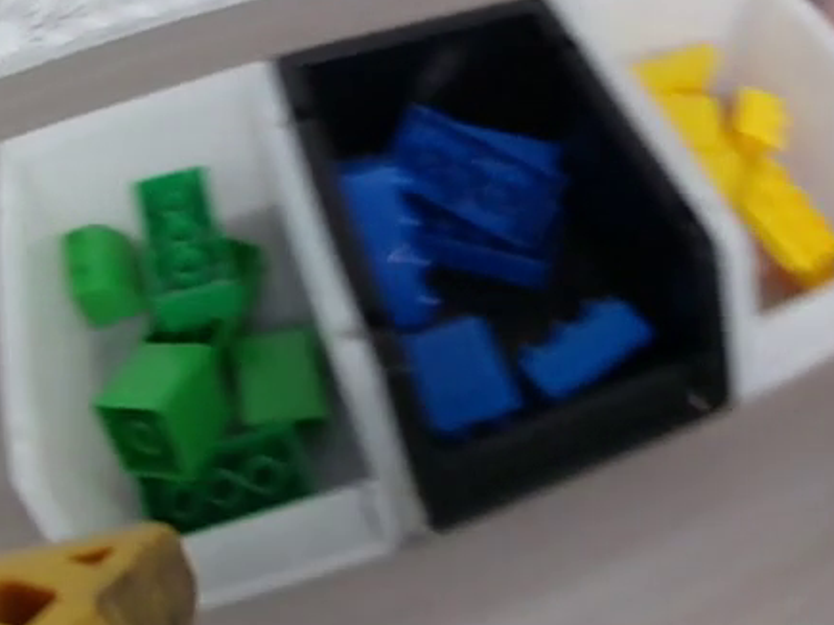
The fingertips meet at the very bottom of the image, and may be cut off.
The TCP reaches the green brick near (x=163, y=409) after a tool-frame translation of 11.8 cm to the left, 8.2 cm down and 11.7 cm forward.
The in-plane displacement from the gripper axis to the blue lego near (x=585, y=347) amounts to 2.0 cm to the right and 9.7 cm down.
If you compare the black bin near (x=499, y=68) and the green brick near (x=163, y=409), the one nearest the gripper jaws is the green brick.
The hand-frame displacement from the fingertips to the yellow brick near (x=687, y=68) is 7.8 cm to the right, 3.6 cm down and 31.3 cm forward.
